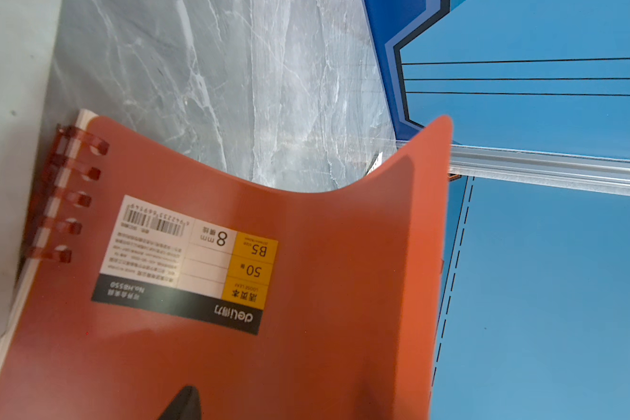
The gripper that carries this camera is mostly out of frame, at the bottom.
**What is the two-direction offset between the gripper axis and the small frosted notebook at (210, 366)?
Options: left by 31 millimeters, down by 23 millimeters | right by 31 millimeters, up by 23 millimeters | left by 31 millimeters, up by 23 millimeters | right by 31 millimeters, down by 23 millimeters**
left by 31 millimeters, down by 23 millimeters

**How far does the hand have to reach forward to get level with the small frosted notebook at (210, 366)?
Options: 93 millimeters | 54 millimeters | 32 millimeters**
32 millimeters

